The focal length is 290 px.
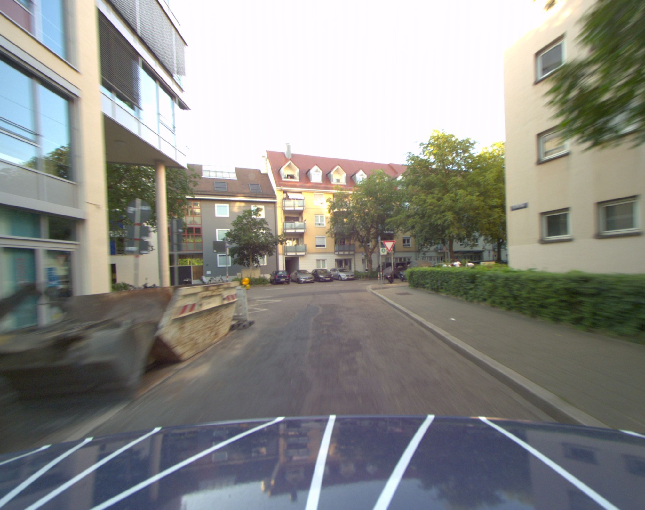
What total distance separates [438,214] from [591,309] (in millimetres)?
21549

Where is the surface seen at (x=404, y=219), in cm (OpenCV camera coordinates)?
(763, -325, 2681)

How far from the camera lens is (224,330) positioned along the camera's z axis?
22.1 ft

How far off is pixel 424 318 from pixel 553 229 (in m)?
6.68

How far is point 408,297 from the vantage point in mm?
13708

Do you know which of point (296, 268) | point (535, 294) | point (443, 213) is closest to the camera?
point (535, 294)

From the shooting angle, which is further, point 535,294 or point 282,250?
point 282,250

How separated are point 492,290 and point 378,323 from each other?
11.9ft

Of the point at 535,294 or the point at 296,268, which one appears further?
the point at 296,268

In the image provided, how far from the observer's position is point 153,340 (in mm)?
4025

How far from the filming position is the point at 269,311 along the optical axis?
37.8ft

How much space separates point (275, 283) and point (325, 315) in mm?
21482

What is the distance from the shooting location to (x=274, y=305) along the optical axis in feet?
43.6

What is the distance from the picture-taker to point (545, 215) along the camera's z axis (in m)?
9.84

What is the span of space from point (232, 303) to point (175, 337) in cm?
247

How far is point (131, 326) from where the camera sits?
6203 millimetres

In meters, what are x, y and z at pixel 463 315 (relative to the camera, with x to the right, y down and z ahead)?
(4.28, 1.82, 8.58)

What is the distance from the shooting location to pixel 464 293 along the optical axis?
10618mm

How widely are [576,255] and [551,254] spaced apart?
0.72 metres

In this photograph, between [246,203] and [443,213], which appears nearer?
[443,213]

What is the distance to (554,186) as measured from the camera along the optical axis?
9512 millimetres

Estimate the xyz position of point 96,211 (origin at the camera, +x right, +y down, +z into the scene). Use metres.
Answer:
(-6.53, -1.23, 8.77)

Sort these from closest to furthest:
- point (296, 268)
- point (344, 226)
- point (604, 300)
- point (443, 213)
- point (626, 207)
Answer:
1. point (604, 300)
2. point (626, 207)
3. point (443, 213)
4. point (344, 226)
5. point (296, 268)
